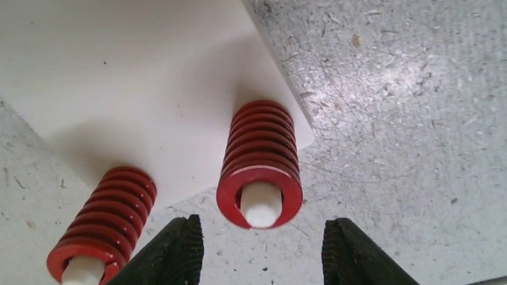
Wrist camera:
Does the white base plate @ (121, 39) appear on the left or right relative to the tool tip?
The white base plate @ (121, 39)? left.
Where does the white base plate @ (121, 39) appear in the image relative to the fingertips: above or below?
The white base plate @ (121, 39) appears above the fingertips in the image.
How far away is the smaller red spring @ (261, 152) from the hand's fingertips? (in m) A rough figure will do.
roughly 0.03 metres
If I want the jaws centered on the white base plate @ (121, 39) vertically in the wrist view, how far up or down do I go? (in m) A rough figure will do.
Approximately 0.04 metres up.
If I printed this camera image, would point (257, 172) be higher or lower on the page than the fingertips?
Point (257, 172) is higher in the camera image.
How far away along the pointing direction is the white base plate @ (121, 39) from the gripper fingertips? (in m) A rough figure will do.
0.07 metres or so.
